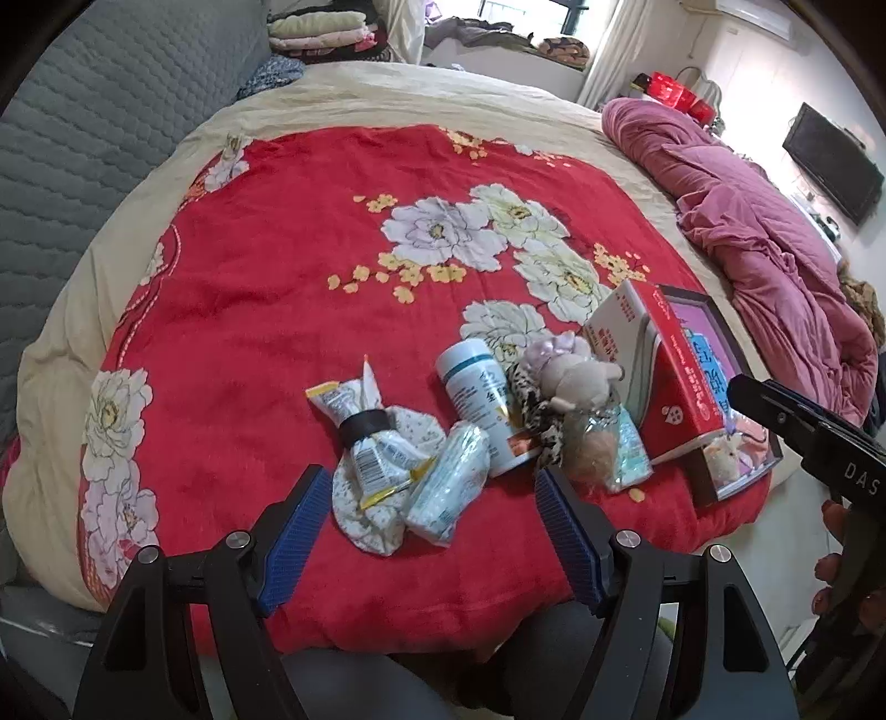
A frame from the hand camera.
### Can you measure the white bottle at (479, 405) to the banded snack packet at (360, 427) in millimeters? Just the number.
90

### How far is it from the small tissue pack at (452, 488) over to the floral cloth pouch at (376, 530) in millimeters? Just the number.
62

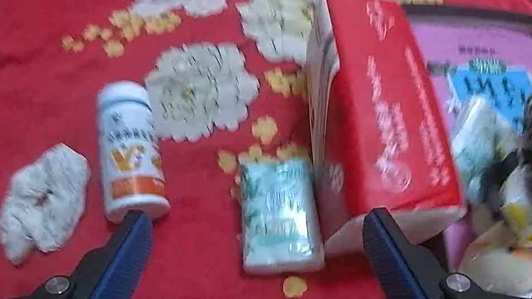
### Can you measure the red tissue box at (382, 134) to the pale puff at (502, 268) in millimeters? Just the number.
132

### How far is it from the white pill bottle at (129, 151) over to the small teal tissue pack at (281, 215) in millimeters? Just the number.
118

